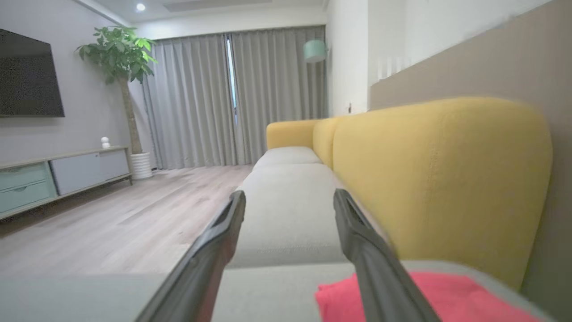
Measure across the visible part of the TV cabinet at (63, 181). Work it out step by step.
Actual size ≈ 36.9 cm
Edge pixels: (59, 155), (66, 197)
Size in pixels = √((66 − 59)² + (197 − 155)²) = 43 px
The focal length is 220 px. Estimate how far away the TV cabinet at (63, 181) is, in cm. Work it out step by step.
Depth = focal length × actual size / size in pixels = 220 × 36.9 / 43 = 188.8 cm
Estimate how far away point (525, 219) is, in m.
0.472
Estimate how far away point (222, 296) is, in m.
0.349
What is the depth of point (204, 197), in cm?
211.9
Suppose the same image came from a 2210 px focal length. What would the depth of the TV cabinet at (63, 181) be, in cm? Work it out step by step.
Depth = focal length × actual size / size in pixels = 2210 × 36.9 / 43 = 1896.5 cm
